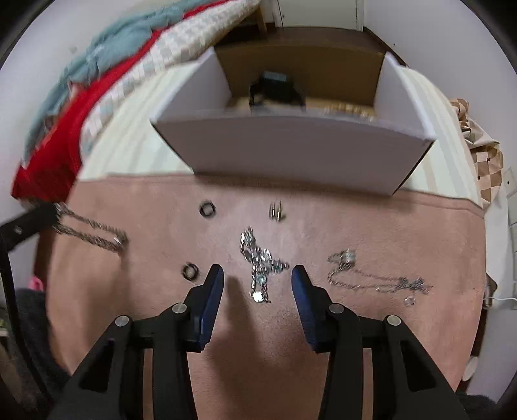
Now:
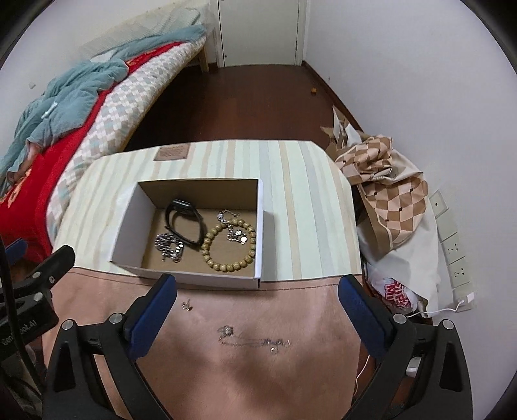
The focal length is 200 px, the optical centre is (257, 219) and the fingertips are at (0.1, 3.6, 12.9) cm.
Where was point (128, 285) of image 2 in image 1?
[175, 187]
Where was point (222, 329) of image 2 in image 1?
[335, 258]
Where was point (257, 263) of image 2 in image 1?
[425, 117]
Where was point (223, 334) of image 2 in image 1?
[337, 265]
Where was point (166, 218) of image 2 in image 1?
[250, 97]
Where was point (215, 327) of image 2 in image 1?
[322, 254]
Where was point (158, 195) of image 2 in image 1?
[241, 72]
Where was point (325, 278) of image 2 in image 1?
[464, 200]
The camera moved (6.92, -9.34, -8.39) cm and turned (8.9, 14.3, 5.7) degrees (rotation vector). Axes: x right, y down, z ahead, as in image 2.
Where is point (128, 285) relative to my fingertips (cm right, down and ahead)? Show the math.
Match in image 1: (175, 187)
Lens distortion: too large to triangulate
Depth ≈ 24.1 cm
Right of the camera ≈ -19.2 cm
Down from the camera ≈ 9.9 cm
Offset = (right, down, depth) - fingertips = (-19.2, 9.9, 24.1) - (0.1, 3.6, 12.9) = (-19.3, 6.3, 11.2) cm
Would closing now pinch that exact spot? no
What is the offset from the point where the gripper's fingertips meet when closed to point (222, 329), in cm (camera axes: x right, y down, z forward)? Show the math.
Match in image 1: (335, 258)
Lens distortion: too large to triangulate
Depth ≈ 21.8 cm
Right of the camera ≈ -4.3 cm
Down from the camera ≈ 13.7 cm
Offset = (right, down, depth) - fingertips = (-4.3, 13.7, 21.8) - (0.1, 3.6, 12.9) = (-4.4, 10.1, 8.9) cm
Would closing now pinch that exact spot? no
